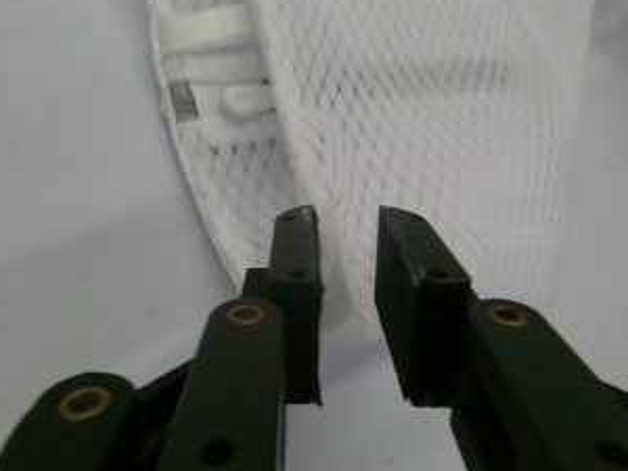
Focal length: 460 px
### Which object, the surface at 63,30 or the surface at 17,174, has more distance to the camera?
The surface at 63,30 is more distant.

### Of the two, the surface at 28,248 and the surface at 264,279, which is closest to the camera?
The surface at 264,279, I think.

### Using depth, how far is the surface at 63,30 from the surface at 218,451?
Around 14.9 centimetres.

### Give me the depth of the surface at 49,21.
Roughly 14.4 centimetres.

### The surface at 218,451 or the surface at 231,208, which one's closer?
The surface at 218,451 is in front.

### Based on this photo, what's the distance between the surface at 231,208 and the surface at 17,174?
About 6.0 centimetres, straight-line.

